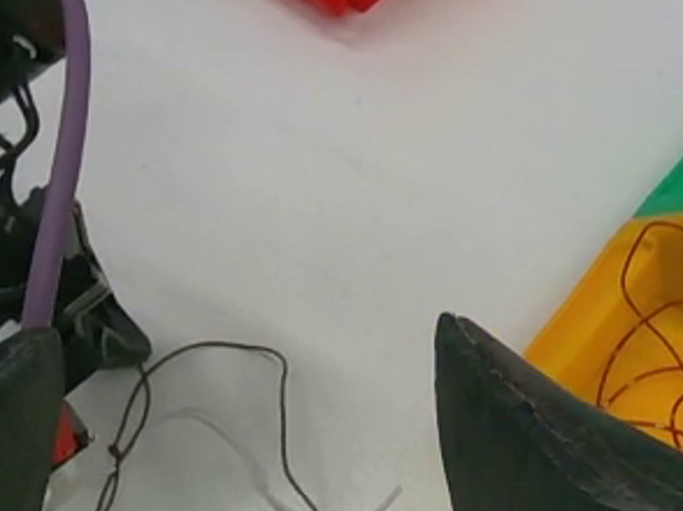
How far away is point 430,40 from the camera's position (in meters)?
0.518

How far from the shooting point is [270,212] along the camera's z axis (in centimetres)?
47.4

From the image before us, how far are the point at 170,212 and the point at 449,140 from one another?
151 millimetres

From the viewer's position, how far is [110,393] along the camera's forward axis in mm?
434

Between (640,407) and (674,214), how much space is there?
0.268 feet

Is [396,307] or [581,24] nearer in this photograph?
[396,307]

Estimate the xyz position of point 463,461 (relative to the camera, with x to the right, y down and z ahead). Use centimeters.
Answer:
(1.7, 2.9, 13.0)

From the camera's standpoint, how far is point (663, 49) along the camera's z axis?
0.491 meters

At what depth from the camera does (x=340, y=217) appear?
46.7 cm

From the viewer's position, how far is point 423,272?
444mm

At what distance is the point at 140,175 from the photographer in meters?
0.499

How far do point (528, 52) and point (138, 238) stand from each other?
0.766 ft

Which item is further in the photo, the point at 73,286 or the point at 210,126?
the point at 210,126

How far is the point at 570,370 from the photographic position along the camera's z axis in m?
0.368

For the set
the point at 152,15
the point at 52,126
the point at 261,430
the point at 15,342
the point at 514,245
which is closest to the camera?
the point at 15,342

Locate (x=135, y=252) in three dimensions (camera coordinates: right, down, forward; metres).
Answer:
(-0.108, -0.002, 0.474)

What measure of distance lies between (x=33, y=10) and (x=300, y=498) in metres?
0.232

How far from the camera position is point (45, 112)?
1.747 ft

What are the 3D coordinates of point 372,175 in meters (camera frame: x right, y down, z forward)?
(0.016, -0.042, 0.477)

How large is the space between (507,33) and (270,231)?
6.90 inches

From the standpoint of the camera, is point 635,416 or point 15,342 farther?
point 635,416

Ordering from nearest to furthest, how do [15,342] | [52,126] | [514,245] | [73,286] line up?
[15,342] → [73,286] → [514,245] → [52,126]

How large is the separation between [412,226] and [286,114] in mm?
103
